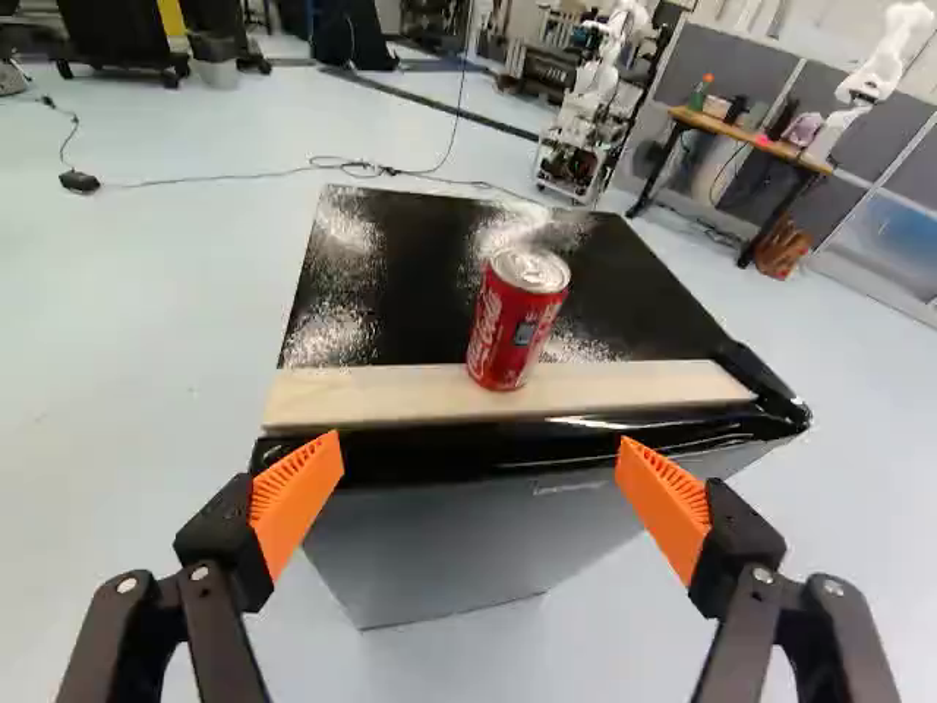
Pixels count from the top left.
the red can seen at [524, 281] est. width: 2 in
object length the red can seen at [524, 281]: 4 in
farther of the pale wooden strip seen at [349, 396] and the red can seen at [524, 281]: the pale wooden strip
